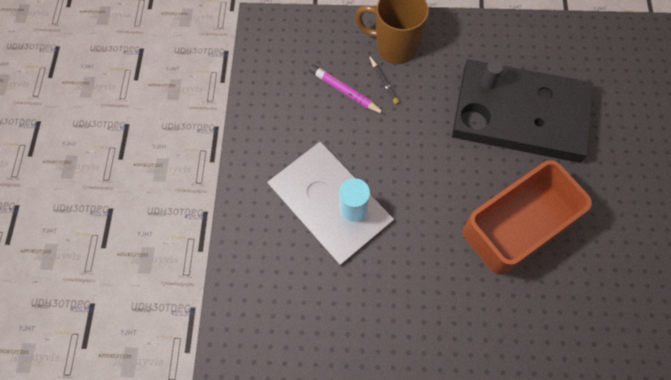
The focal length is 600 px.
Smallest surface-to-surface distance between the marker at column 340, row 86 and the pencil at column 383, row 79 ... 1.0 inches
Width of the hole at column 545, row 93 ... 0.9 inches
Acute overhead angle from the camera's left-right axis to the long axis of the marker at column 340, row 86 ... 37 deg
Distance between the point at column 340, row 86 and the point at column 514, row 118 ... 10.4 inches
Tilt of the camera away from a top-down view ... 22 deg
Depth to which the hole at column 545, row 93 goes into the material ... 0.2 inches
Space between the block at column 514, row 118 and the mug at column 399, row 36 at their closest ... 3.0 inches
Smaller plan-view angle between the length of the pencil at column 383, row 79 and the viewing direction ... 23 deg
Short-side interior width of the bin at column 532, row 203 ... 3.0 inches
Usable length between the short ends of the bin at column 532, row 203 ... 5.6 inches
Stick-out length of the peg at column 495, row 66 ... 1.7 inches
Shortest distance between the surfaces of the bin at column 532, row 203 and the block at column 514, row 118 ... 1.4 inches
